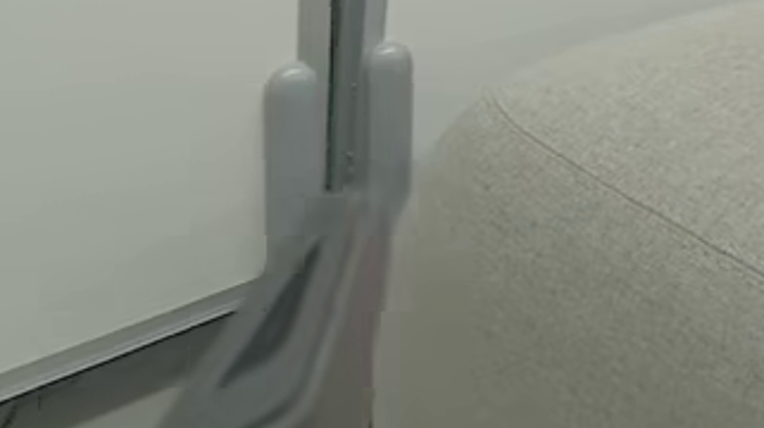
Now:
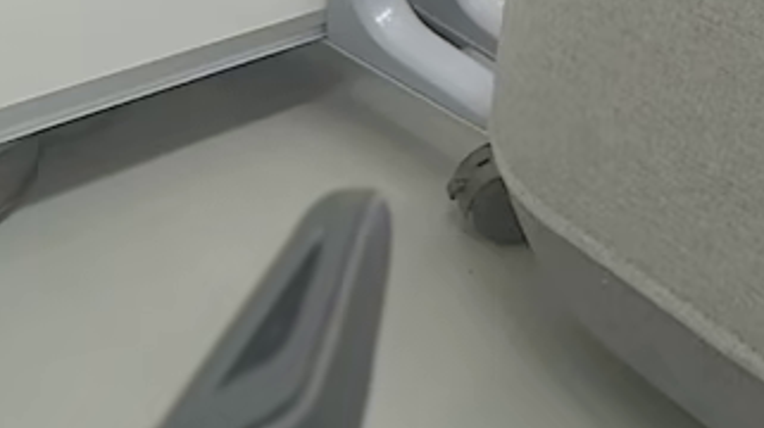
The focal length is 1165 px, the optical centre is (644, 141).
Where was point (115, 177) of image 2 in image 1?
out of view
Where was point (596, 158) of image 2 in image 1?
out of view
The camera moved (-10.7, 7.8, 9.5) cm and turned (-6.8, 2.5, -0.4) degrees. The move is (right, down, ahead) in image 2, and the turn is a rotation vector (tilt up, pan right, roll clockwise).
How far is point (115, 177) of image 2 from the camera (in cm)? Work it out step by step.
Same point in image 1: out of view, so can't triangulate
Depth ≈ 67.9 cm
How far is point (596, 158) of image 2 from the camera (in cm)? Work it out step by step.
Same point in image 1: out of view, so can't triangulate
Depth ≈ 48.2 cm
